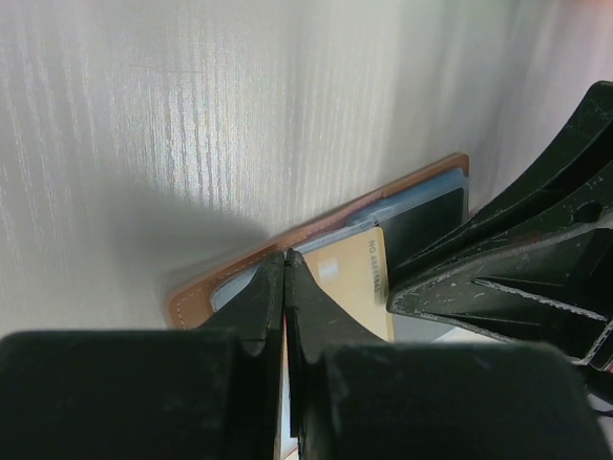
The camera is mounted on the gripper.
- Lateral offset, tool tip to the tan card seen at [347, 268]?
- 2.6 cm right
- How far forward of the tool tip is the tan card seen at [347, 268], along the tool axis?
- 0.8 cm
